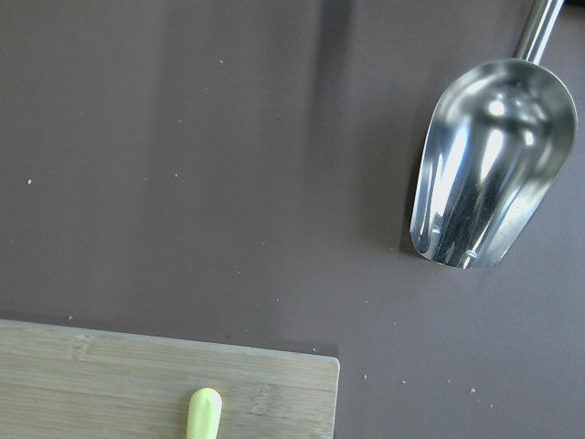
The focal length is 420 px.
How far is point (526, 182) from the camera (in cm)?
29.9
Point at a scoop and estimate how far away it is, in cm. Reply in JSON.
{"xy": [503, 128], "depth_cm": 30.4}
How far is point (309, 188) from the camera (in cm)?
32.7
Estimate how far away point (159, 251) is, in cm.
32.5
